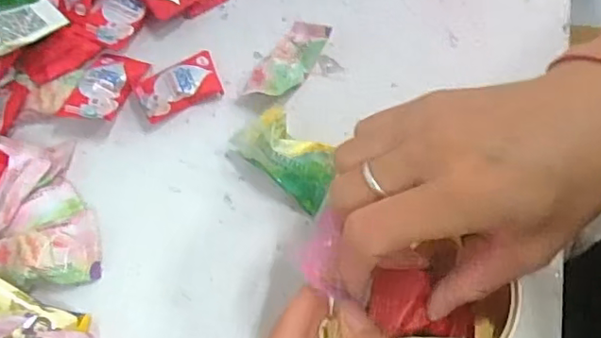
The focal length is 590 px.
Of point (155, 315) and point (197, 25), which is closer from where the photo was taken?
point (155, 315)

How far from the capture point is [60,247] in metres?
0.321

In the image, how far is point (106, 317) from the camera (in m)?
0.320

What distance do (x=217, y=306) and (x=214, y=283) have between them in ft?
0.042

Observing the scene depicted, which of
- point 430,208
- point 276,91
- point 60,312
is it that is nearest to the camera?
point 430,208

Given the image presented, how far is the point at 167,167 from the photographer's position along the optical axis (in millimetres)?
350

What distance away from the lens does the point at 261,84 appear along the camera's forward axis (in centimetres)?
35.4

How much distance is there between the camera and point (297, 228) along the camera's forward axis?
0.328 m

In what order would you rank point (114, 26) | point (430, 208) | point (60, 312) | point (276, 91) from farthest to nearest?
point (114, 26) → point (276, 91) → point (60, 312) → point (430, 208)

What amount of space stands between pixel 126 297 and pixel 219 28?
0.594 ft

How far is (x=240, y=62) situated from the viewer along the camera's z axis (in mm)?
377

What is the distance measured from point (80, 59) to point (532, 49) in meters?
0.285

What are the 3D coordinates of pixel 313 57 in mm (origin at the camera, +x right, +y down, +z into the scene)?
(8, -69, 362)

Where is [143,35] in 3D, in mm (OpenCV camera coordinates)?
(-104, -88, 388)

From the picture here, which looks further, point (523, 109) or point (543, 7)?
point (543, 7)

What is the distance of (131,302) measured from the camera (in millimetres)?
322

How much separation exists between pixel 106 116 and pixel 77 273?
0.095m

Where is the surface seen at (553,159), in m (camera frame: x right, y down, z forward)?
(0.094, -0.004, 0.220)

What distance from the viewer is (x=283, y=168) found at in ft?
1.057

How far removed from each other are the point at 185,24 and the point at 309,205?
0.156 metres

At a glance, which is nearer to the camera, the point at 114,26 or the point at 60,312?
the point at 60,312

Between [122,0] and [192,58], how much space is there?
0.068 metres

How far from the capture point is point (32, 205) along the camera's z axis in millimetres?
336
